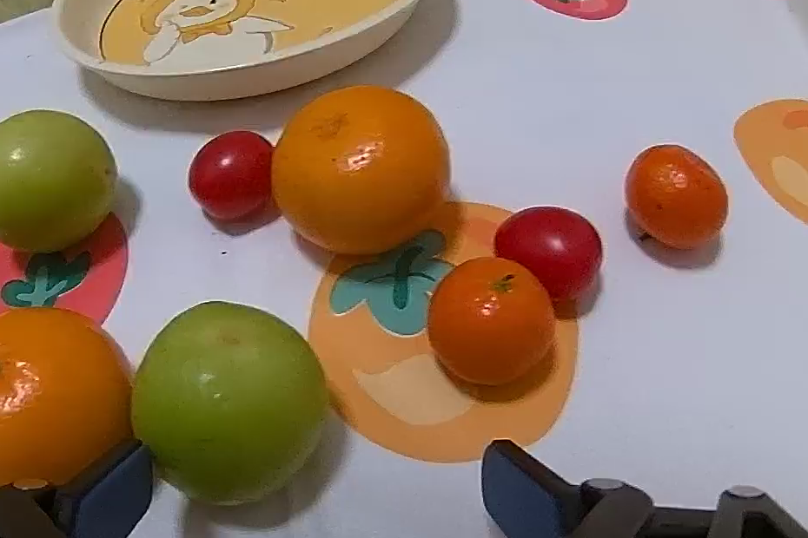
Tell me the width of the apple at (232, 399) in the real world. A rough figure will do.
That'd be about 5 cm.
